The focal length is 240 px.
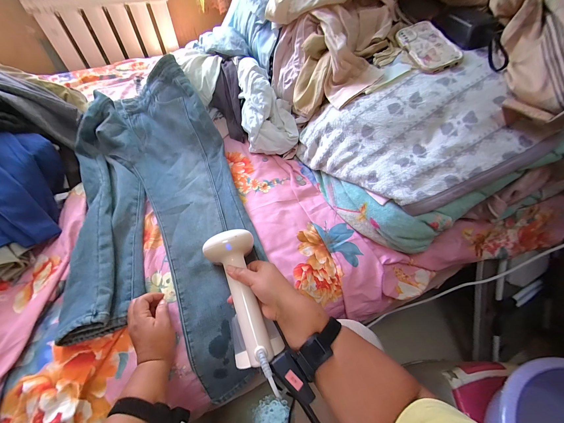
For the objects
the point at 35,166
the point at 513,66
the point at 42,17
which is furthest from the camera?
the point at 42,17

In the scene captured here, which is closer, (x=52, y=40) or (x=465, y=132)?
(x=465, y=132)

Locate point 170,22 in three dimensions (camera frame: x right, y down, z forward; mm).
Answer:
(-630, -1066, 1339)

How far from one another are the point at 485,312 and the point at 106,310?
0.995 m

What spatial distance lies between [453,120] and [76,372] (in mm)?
840

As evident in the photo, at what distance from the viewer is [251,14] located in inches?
29.70

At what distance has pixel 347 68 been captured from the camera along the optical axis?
578 millimetres

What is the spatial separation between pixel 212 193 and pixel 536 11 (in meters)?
0.802

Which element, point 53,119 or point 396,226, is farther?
point 53,119

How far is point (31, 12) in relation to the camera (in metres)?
1.081

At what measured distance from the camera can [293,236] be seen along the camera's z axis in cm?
55.2

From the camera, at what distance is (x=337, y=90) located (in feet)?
1.990

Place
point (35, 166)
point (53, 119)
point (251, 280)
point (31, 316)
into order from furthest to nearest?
1. point (53, 119)
2. point (35, 166)
3. point (31, 316)
4. point (251, 280)

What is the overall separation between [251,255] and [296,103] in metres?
0.448

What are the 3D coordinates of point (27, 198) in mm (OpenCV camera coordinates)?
(-561, -29, 523)

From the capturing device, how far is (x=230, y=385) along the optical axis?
1.577ft

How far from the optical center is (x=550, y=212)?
647mm

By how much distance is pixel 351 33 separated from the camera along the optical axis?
59.9 centimetres

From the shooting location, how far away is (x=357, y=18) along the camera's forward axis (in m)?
0.625

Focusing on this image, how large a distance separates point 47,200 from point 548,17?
3.744 ft

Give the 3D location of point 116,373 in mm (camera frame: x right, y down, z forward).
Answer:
(-289, 284, 415)

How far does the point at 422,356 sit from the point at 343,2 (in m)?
1.338
